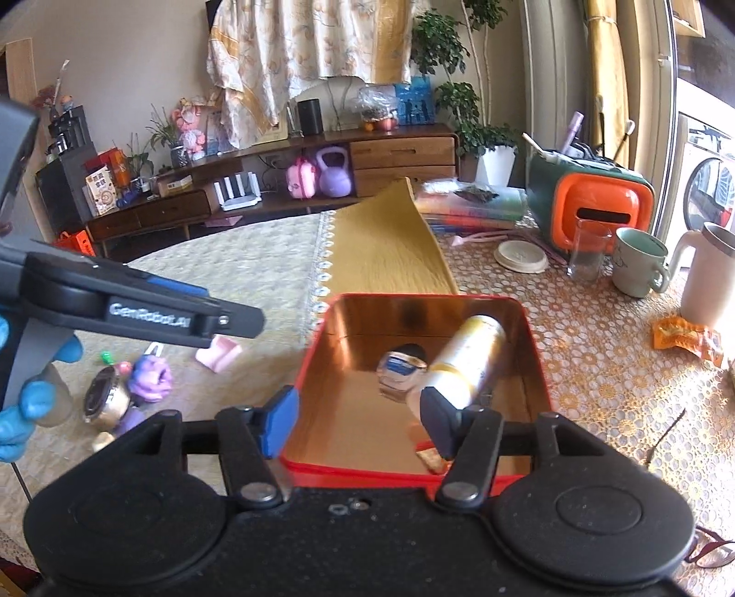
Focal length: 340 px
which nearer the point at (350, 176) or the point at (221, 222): the point at (350, 176)
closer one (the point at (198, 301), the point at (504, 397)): the point at (198, 301)
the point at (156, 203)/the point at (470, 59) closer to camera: the point at (470, 59)
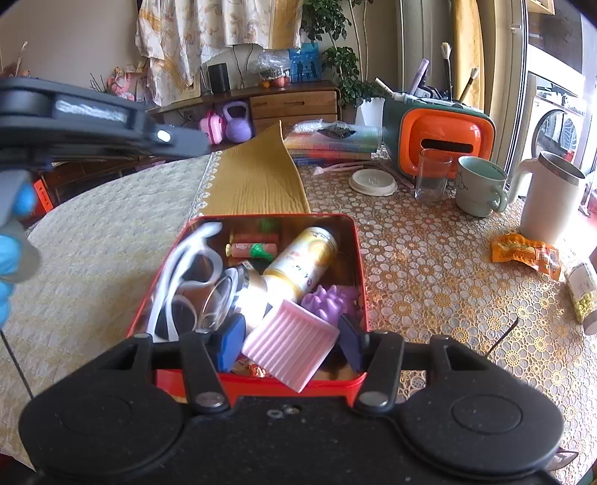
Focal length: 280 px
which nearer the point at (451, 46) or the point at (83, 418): the point at (83, 418)
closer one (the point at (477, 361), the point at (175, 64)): the point at (477, 361)
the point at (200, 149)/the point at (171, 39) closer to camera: the point at (200, 149)
